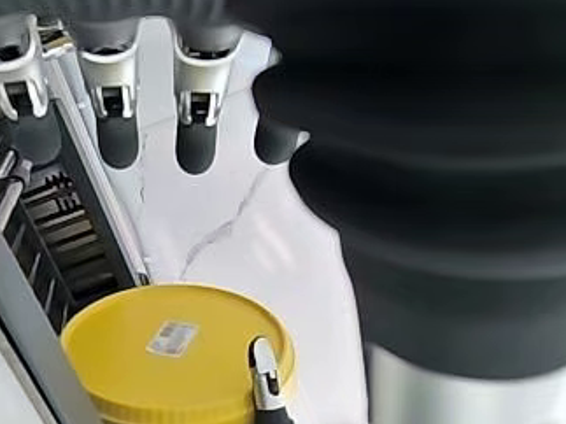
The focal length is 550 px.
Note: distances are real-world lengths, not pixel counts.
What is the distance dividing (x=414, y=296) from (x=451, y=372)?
1.3 cm

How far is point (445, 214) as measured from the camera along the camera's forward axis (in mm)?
64

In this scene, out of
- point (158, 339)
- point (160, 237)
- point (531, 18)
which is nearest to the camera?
point (531, 18)

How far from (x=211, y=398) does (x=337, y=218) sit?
308 millimetres

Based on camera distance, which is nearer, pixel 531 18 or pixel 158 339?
pixel 531 18

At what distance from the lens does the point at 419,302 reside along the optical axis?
0.235 ft

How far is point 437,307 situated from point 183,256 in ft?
2.256

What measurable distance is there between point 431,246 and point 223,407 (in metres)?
0.311

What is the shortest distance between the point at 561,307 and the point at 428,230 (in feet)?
0.067

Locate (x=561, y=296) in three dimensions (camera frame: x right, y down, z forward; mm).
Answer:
(32, 10, 70)

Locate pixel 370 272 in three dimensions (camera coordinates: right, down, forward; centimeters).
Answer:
(1.1, 0.8, 7.4)

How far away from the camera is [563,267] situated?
2.61 inches

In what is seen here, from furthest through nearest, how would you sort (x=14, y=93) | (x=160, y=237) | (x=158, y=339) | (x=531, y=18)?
1. (x=160, y=237)
2. (x=158, y=339)
3. (x=14, y=93)
4. (x=531, y=18)

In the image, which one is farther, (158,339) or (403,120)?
(158,339)

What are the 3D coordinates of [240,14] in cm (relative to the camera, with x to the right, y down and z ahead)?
(-0.5, -2.3, 6.7)

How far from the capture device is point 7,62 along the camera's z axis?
0.414ft

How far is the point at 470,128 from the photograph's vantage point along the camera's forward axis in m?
0.059

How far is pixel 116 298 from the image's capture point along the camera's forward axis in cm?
43.7

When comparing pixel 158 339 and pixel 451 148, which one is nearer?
pixel 451 148

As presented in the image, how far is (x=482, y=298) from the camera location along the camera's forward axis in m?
0.070

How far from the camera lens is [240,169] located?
2.348 feet

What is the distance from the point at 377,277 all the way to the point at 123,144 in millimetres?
116

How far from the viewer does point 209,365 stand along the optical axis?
0.374 metres
